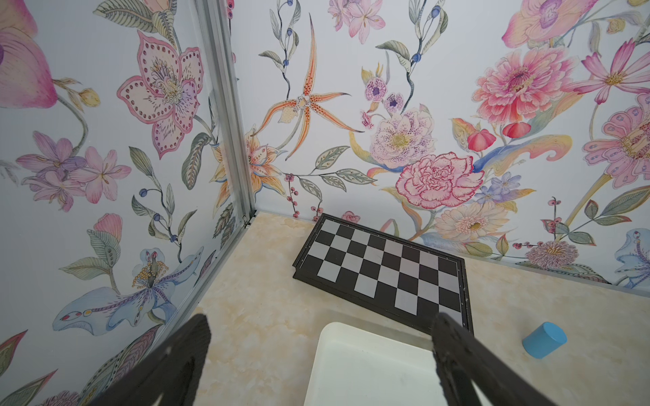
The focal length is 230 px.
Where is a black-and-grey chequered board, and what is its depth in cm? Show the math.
Pixel: (407, 281)
Edges: (302, 249), (469, 303)
Size in pixels = sqrt((469 - 302)^2 + (303 - 249)^2) = 176 px
Physical size: about 31.2 cm
Depth = focal length * physical size / size in pixels = 230 * 31.2 / 176 = 40.8 cm
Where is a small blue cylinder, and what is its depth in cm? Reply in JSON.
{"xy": [547, 339], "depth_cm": 34.6}
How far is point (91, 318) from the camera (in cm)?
29.3
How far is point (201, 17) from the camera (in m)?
0.367
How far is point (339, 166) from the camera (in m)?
0.504
